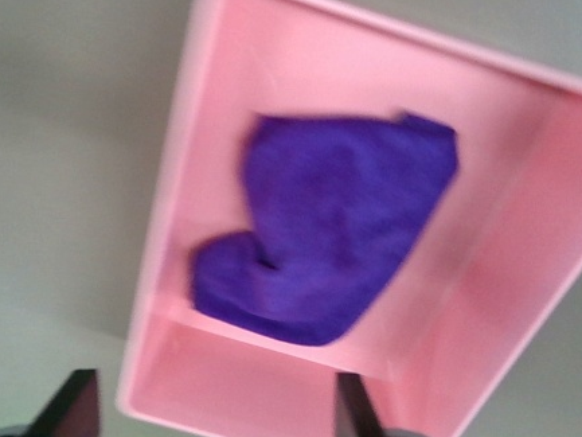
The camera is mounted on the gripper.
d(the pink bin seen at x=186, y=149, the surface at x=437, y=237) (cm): 22.2
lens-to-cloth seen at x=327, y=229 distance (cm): 37.7
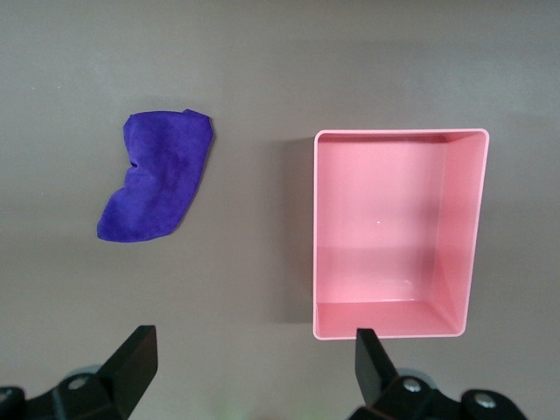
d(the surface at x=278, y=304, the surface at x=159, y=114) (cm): 38.7
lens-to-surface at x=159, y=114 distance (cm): 53.2
